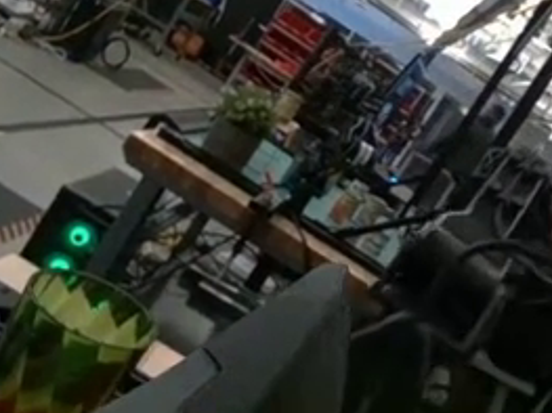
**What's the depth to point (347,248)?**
I'd say 1.79 meters.

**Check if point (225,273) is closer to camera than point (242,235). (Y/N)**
N

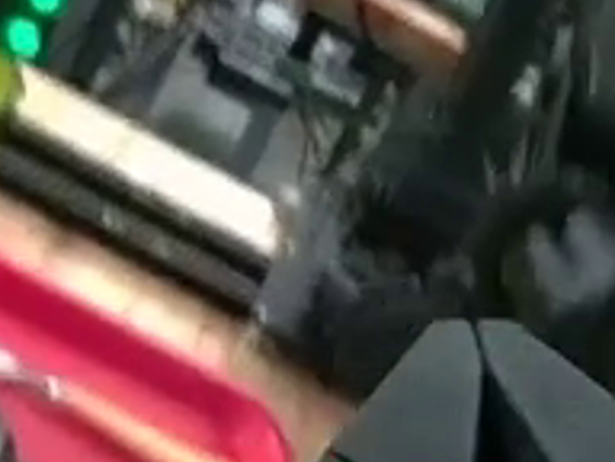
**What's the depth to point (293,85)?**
I'd say 2.88 meters.

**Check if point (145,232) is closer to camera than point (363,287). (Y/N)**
N

